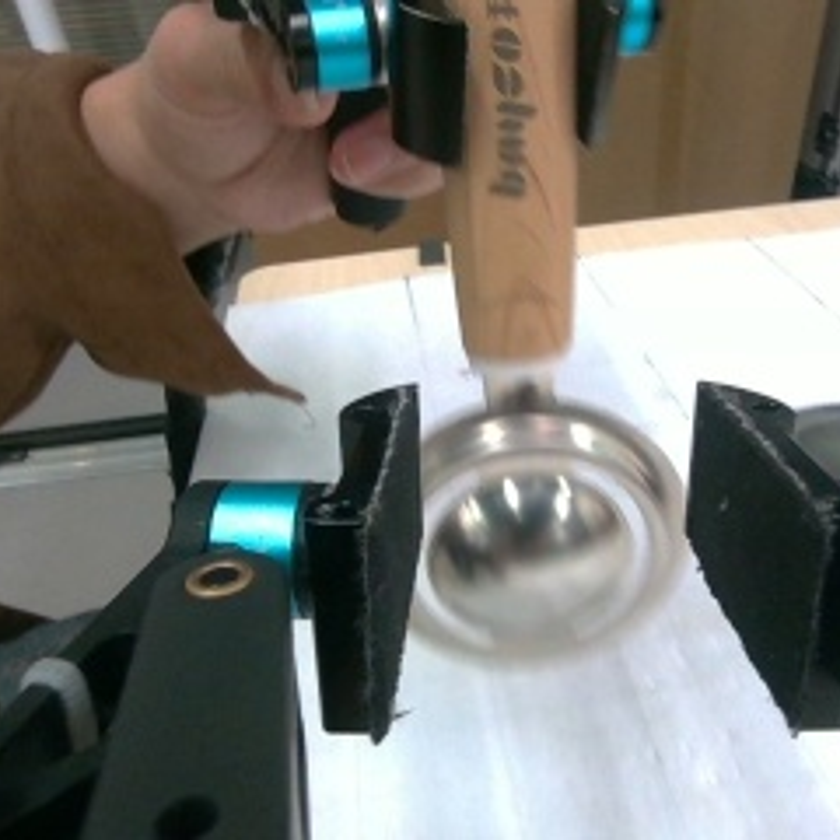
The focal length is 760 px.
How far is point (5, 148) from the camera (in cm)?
24.4
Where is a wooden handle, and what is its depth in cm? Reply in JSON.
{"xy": [512, 183], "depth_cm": 12.9}
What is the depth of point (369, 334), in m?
0.480
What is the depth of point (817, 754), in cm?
23.9
